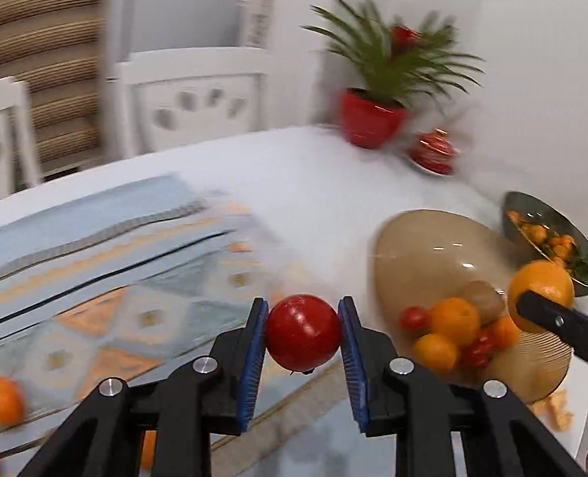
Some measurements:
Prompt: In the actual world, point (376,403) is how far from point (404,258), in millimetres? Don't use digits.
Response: three hundred six millimetres

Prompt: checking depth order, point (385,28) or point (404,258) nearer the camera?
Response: point (404,258)

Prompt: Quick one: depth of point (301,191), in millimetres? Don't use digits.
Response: four hundred ninety-one millimetres

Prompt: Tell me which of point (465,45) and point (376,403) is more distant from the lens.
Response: point (465,45)

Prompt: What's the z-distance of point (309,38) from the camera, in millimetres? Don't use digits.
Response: six hundred twenty-nine millimetres

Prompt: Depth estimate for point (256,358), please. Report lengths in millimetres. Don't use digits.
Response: ninety-three millimetres

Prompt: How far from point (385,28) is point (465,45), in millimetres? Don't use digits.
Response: one hundred ninety millimetres

